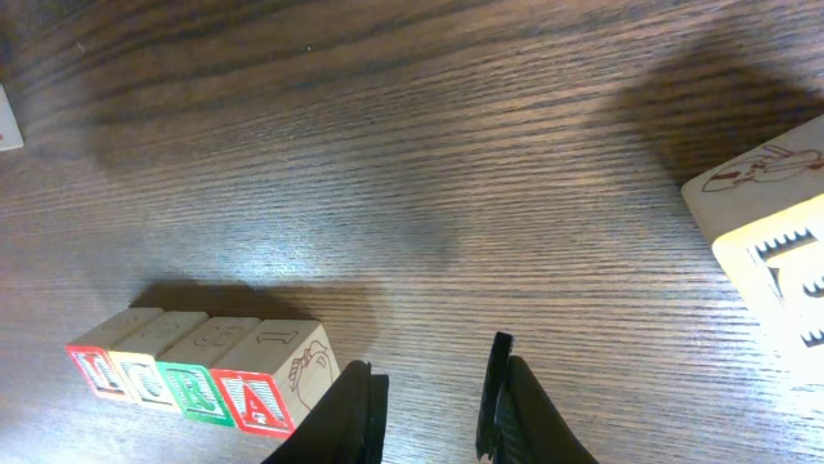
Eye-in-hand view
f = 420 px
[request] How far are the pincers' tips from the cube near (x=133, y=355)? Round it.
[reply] 13 cm
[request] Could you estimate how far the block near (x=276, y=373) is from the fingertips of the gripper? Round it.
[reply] 6 cm
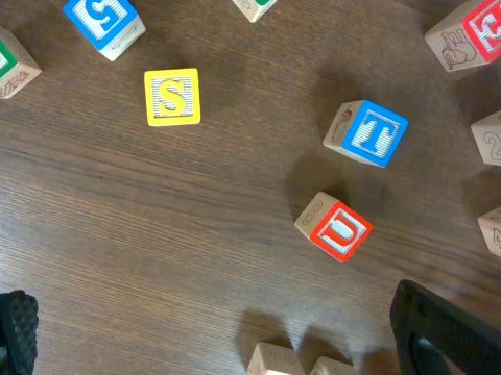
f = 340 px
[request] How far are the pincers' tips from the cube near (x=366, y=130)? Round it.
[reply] 15 cm
